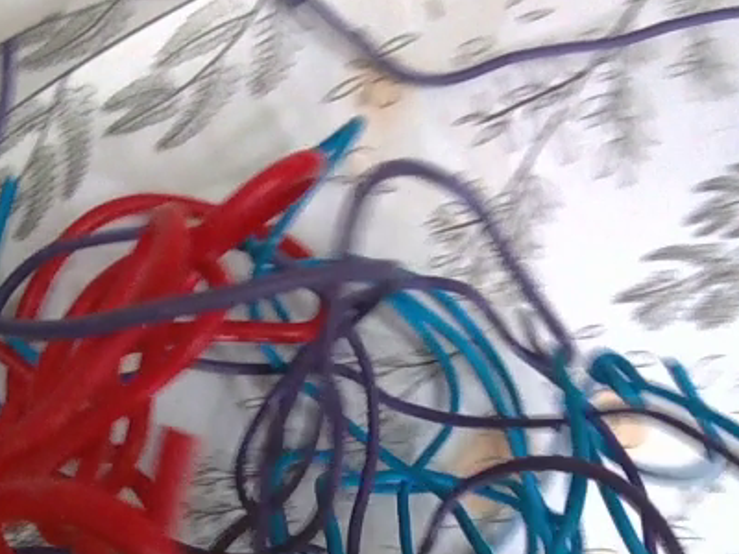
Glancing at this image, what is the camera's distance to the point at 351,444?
117mm

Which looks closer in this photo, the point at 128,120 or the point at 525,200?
the point at 128,120

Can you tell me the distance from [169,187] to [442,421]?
0.198 feet

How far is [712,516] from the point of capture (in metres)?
0.143

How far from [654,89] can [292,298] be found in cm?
8.3

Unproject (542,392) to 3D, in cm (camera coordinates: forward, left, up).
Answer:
(13.2, -3.1, -2.1)

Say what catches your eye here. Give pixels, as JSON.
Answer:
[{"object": "thick red cable", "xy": [96, 431]}, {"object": "blue cable", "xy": [514, 438]}, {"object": "dark grey cable", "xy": [442, 80]}]

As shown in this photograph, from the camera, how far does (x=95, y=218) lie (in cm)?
10.7

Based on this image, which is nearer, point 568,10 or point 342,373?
point 342,373

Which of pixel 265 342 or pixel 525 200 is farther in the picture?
pixel 525 200

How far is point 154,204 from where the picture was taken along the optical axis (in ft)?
0.362

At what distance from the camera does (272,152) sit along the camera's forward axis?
4.66 inches

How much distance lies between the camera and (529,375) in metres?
0.132

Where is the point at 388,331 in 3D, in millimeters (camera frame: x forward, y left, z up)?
(123, -3, -9)

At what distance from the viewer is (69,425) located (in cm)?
7.4

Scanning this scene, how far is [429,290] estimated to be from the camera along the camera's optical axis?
12.5 cm

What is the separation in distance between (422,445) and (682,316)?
2.33 inches

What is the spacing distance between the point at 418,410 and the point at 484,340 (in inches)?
0.69
